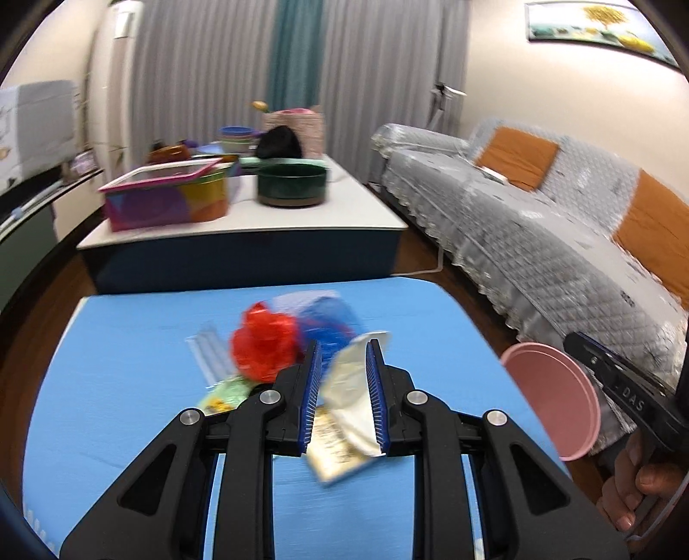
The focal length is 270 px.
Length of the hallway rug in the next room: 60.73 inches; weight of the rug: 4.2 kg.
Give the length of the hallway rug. The hallway rug is 60.73 inches long.
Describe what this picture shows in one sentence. A black two-fingered gripper reaches over a blue table with bags and other small items on it, in a living room with a covered sofa, curtains and a white-topped table.
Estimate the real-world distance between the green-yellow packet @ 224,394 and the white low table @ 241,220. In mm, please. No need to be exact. 262
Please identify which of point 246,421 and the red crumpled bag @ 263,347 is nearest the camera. point 246,421
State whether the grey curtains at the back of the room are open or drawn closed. Drawn closed
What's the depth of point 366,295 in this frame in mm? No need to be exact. 422
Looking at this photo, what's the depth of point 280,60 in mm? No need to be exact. 1453
